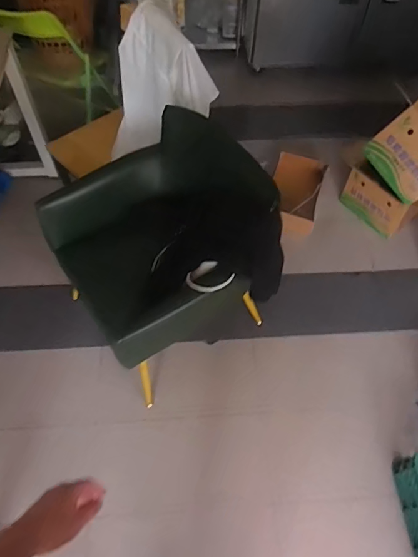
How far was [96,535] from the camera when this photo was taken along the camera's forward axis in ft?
4.629

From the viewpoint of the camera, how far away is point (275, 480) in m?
1.509

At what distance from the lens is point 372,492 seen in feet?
4.718

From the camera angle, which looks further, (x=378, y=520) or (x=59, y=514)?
(x=378, y=520)

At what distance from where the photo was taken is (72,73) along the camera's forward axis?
2125 mm

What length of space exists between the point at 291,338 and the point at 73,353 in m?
0.877

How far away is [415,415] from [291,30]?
2.237 meters

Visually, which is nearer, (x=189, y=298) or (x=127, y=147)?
(x=189, y=298)

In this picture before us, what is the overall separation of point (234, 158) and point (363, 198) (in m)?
0.865

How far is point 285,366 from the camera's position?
64.24 inches

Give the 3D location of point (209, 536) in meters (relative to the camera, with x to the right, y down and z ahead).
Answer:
(0.001, 0.884, 1.446)

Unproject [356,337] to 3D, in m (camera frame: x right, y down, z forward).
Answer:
(0.559, 0.221, 1.591)

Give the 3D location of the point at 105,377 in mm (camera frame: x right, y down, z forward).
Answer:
(-409, 392, 1663)

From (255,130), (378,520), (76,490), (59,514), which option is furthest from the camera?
(255,130)

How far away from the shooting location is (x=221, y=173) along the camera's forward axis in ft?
4.753

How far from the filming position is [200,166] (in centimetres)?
144.8

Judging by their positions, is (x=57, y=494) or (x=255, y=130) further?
(x=255, y=130)

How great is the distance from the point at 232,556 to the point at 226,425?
16.51 inches

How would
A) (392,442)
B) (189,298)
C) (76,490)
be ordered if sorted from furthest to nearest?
(392,442) → (189,298) → (76,490)

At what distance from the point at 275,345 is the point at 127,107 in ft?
3.533

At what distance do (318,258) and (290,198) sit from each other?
34.2cm

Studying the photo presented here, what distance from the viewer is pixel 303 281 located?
1.934m

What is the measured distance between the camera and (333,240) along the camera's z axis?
2060 mm
